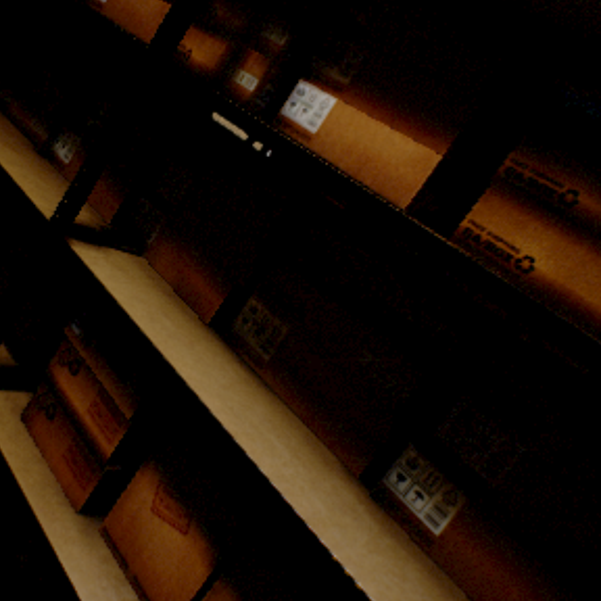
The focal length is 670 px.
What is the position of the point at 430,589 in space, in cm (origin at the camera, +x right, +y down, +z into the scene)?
(17, 40, 104)

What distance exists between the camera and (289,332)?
1.33 metres

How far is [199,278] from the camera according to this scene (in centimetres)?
144

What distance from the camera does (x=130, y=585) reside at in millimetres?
1257

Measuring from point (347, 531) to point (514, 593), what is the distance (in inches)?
10.0

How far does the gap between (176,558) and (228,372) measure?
1.10ft

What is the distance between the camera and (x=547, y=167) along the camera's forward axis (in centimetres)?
109

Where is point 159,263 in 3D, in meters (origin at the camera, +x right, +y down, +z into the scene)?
(-0.33, -0.09, 1.51)

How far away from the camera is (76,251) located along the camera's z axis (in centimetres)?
129

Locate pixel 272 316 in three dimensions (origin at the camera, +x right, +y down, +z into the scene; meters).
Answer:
(-0.07, 0.03, 1.35)

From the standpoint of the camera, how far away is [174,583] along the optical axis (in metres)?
1.21

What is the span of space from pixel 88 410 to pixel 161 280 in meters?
0.33

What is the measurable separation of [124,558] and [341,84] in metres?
1.02

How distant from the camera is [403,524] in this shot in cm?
115

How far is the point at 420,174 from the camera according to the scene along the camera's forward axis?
1.23 meters

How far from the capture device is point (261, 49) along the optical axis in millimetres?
1423
